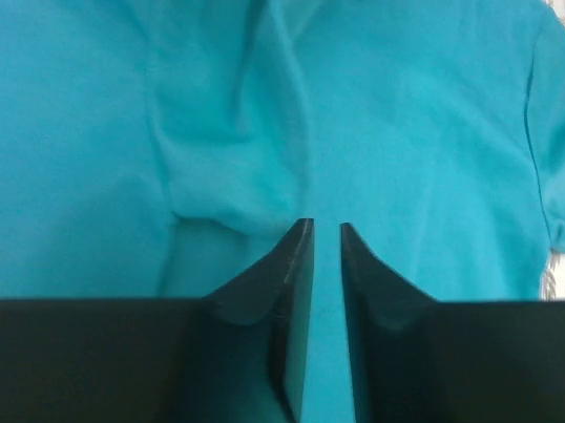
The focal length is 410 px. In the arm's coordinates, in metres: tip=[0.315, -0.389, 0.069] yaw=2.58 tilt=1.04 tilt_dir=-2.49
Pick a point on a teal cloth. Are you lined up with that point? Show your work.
Teal cloth: pixel (215, 84)
Where the gripper would land, going straight down: (278, 225)
Offset right in the image ≈ -0.029 m
Offset up in the image ≈ 0.061 m
Image right, in the arm's axes = (cos(yaw), sin(yaw)) = (cos(2.58), sin(2.58)) = (-0.846, 0.533)
Image up, in the arm's axes = (-sin(yaw), cos(yaw)) = (-0.533, -0.846)
Move = offset right * image right + offset up * image up = -0.029 * (-0.846, 0.533) + 0.061 * (-0.533, -0.846) = (-0.008, -0.067) m
Goal = tip + move = (0.315, -0.389) + (-0.008, -0.067) = (0.307, -0.456) m
Distance to move = sqrt((-0.008)^2 + (-0.067)^2) = 0.067 m
Lined up (within 0.02 m)? 0.067 >= 0.02, so no
